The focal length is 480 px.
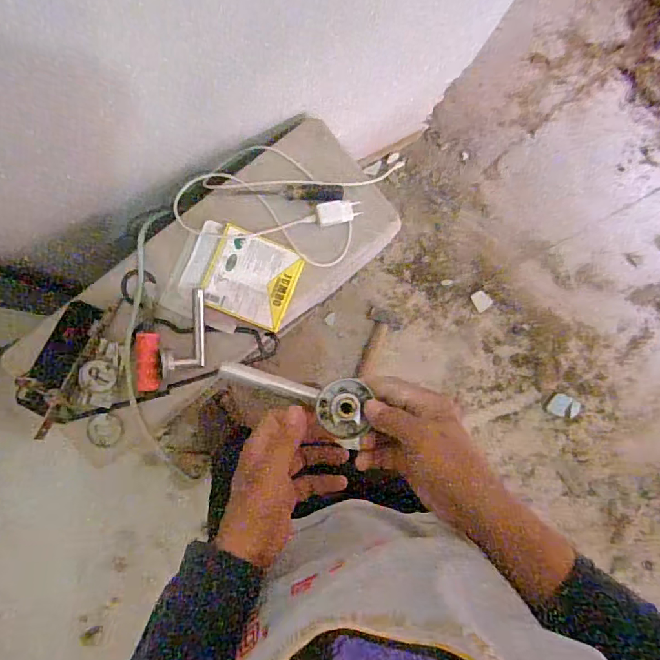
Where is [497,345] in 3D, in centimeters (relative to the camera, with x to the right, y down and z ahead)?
(45.8, 4.3, 131.0)

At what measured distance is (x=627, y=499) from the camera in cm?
130.1

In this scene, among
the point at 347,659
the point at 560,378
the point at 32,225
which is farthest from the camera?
the point at 560,378

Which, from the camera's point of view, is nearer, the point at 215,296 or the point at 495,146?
the point at 215,296

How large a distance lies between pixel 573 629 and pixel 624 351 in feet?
3.753

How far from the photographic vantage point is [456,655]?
0.252 m

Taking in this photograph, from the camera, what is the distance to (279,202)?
776 mm

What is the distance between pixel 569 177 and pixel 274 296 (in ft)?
3.709

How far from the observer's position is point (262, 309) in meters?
0.754

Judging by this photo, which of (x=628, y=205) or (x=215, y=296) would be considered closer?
(x=215, y=296)

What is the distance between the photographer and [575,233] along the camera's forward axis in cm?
143.5

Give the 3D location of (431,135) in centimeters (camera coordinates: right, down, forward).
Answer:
(28.6, -54.8, 134.7)

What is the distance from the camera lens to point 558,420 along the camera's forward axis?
1303 mm

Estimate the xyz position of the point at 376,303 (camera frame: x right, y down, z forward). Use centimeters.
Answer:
(12.3, -7.0, 127.5)

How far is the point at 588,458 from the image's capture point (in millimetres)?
1308

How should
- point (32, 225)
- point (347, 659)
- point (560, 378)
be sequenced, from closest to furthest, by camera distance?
point (347, 659) → point (32, 225) → point (560, 378)

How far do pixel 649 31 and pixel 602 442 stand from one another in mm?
1222

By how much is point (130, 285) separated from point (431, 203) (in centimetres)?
89.6

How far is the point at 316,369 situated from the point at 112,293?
620mm

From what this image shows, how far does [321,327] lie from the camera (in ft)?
4.125

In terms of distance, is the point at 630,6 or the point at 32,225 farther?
the point at 630,6

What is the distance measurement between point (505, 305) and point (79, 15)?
1.117m

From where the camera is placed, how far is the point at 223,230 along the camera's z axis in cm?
75.3
